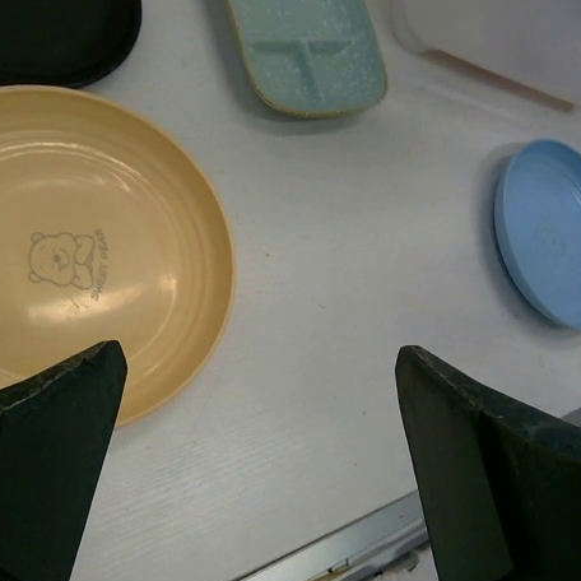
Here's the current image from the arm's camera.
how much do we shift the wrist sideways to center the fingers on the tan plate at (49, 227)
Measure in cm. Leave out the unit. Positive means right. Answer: -13.1
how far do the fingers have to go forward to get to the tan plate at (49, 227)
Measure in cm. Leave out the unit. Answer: 13.9
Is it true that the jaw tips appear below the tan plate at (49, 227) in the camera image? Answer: yes
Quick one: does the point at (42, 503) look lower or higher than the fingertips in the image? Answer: lower
